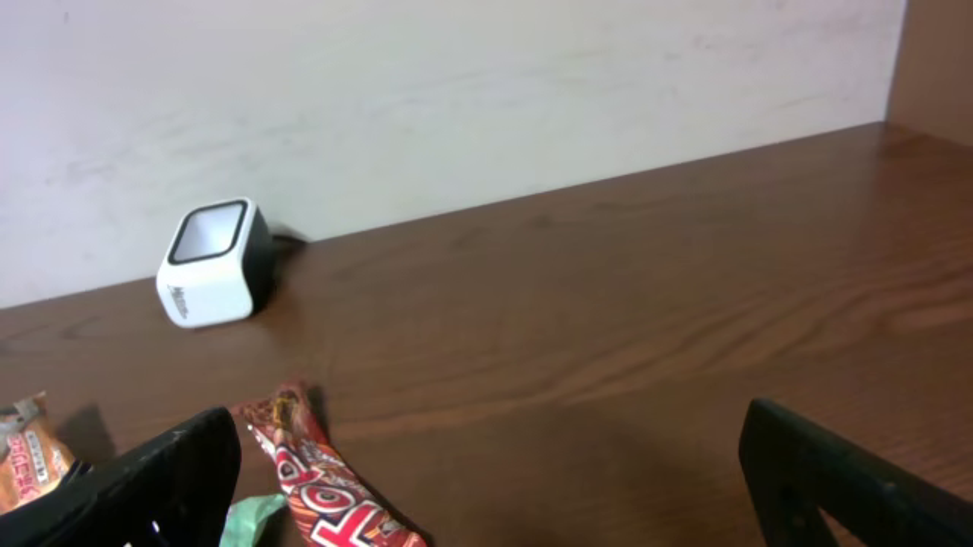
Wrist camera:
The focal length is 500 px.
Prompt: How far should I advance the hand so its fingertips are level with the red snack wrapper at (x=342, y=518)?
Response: Approx. 4.0 in.

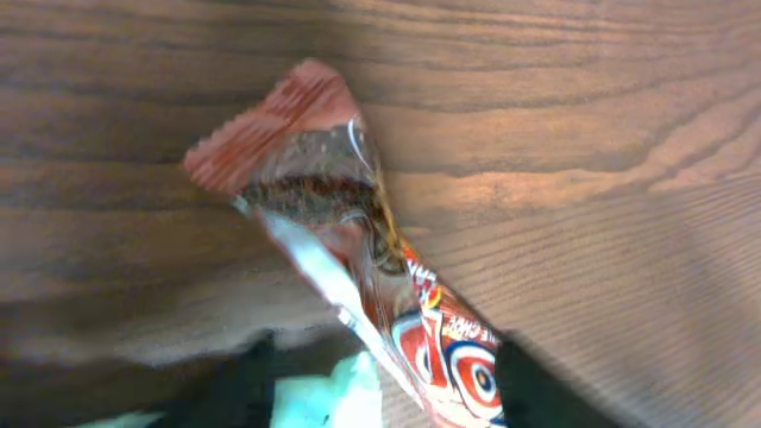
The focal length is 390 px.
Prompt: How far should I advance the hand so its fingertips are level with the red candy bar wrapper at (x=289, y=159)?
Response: Approx. 1.3 in.

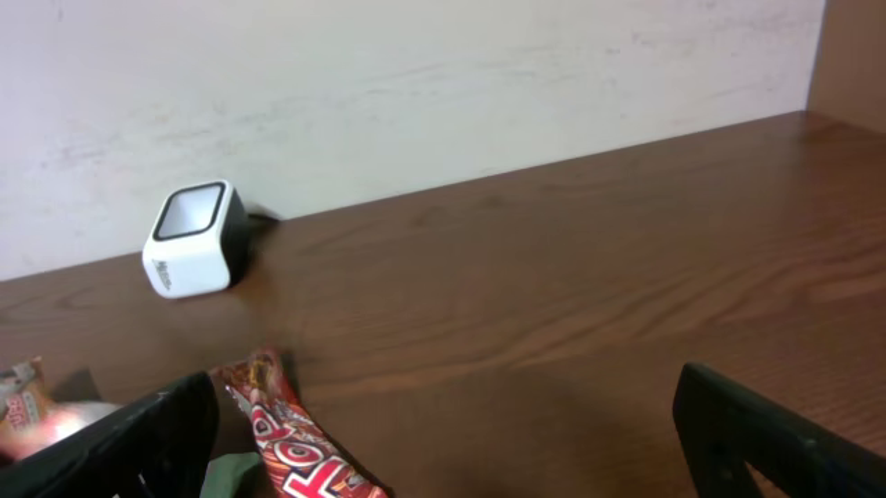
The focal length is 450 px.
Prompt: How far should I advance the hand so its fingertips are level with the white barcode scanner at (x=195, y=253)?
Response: Approx. 13.4 in.

